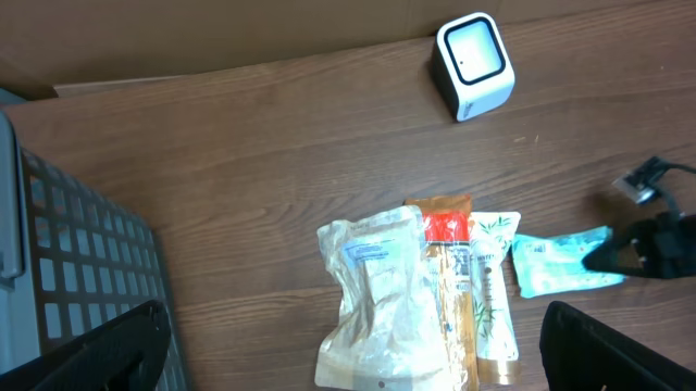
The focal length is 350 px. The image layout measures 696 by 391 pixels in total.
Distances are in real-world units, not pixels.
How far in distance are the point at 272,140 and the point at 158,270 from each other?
0.249m

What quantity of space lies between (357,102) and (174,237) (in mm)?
348

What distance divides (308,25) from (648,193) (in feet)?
1.681

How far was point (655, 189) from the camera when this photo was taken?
405mm

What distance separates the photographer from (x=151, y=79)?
622 millimetres

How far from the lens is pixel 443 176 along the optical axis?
1.720 ft

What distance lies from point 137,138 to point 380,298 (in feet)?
1.525

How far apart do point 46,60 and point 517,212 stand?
0.780 meters

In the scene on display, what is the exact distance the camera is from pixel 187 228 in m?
0.527

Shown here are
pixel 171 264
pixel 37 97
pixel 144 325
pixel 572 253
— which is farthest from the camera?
pixel 37 97

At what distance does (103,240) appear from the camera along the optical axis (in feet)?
1.239

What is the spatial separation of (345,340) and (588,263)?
324 mm

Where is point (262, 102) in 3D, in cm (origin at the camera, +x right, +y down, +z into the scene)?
(-14.2, -15.4, 57.8)

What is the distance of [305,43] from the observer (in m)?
0.592

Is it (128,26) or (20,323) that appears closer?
(20,323)

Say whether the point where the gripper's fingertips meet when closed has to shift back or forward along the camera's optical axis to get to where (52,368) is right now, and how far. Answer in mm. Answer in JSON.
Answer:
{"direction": "back", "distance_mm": 33}

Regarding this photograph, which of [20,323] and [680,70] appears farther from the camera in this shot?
[680,70]

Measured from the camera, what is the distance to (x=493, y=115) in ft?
1.790

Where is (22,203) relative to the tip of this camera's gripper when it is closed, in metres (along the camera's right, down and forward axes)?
(-0.244, -0.029, 0.167)

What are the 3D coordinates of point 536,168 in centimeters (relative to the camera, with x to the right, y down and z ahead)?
(27.6, -4.1, 51.8)

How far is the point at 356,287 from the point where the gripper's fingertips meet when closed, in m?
0.381

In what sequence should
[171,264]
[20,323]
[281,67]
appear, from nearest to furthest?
1. [20,323]
2. [171,264]
3. [281,67]

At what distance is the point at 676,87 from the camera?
53.9 centimetres

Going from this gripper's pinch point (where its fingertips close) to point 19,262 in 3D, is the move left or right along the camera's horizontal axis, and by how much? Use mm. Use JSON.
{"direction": "left", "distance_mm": 234}

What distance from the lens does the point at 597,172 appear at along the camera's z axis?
511mm

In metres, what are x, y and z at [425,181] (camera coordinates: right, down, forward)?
(0.113, -0.022, 0.523)

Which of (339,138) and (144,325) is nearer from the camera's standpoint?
(144,325)
